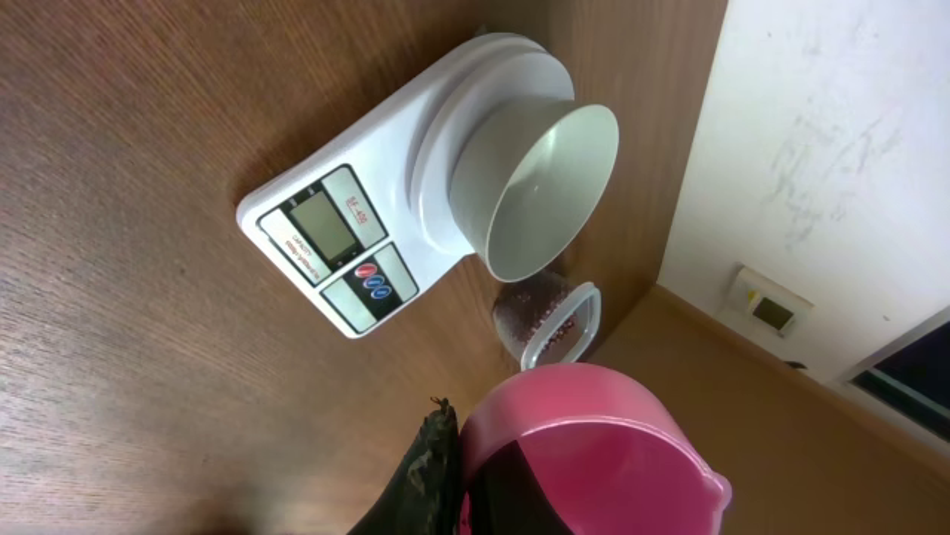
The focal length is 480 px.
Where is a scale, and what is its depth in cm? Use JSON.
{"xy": [348, 222], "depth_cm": 27.5}
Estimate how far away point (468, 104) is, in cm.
26.2
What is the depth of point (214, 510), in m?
0.38
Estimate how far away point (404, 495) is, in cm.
6.2
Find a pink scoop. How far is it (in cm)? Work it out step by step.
Position in the image: (628, 482)
Opposite edges: (483, 403), (724, 508)
Apparent size = √((724 - 483)² + (508 - 403)²) = 263 px
Actual size ≈ 4.5 cm
Depth = focal length · actual size / apparent size = 480 · 4.5 / 263 = 8.2 cm
